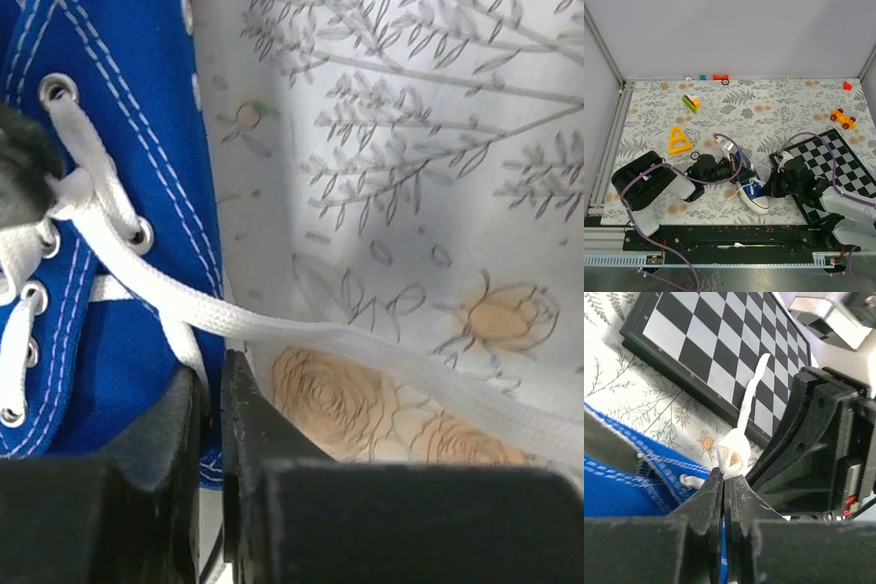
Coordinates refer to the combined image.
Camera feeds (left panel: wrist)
The fingertips would come level with the shoe @ (96, 146) after a forward move of 0.019 meters.
Lining my fingers up with the shoe @ (96, 146) takes a sideways move of 0.026 meters to the left.
